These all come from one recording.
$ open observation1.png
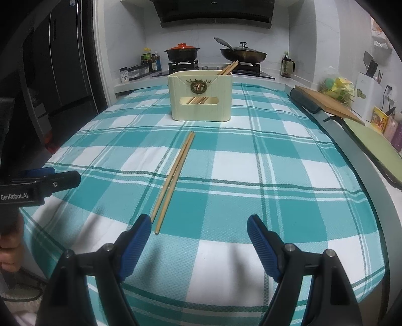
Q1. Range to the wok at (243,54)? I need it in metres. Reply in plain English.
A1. Along the camera's viewing axis, the wok at (243,54) is 0.701 meters out.

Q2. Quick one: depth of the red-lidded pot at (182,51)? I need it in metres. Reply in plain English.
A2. Seen from the camera, the red-lidded pot at (182,51) lies at a depth of 0.782 meters.

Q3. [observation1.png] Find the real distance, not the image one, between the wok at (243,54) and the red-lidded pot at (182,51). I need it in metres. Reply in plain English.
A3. The red-lidded pot at (182,51) lies at a distance from the wok at (243,54) of about 0.392 meters.

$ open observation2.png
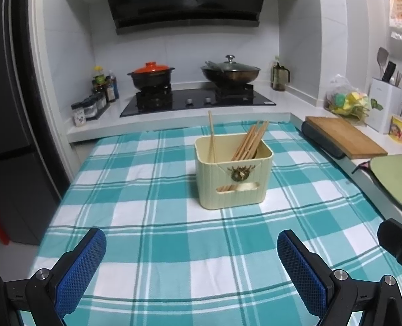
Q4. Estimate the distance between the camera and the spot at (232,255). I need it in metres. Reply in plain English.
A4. In camera coordinates, the spot at (232,255) has a depth of 0.352 meters.

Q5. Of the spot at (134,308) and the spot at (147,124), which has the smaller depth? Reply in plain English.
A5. Of the spot at (134,308) and the spot at (147,124), the shallower in depth is the spot at (134,308).

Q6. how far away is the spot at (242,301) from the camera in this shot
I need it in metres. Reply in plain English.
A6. The estimated depth of the spot at (242,301) from the camera is 0.270 meters.

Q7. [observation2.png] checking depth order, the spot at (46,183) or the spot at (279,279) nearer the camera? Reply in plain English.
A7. Comparing the spot at (46,183) with the spot at (279,279), the nearer to the camera is the spot at (279,279).

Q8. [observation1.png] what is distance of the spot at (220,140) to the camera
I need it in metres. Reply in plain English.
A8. Measured from the camera, the spot at (220,140) is 0.315 meters away.

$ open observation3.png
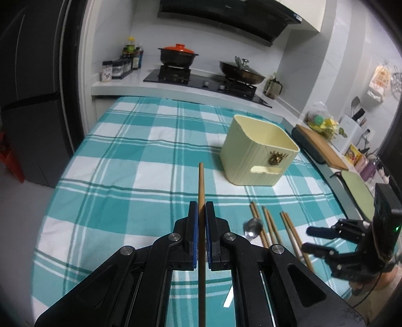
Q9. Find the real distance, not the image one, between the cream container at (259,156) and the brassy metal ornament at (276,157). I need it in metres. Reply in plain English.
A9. The segment joining the cream container at (259,156) and the brassy metal ornament at (276,157) has a length of 0.047 meters.

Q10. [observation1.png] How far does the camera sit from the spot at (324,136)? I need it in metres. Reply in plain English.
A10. The picture puts the spot at (324,136) at a depth of 0.332 meters.

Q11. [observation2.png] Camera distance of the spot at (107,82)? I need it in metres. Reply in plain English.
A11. In camera coordinates, the spot at (107,82) has a depth of 1.108 meters.

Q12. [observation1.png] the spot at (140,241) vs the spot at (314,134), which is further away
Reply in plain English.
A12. Looking at the spot at (140,241) and the spot at (314,134), the one further back is the spot at (314,134).

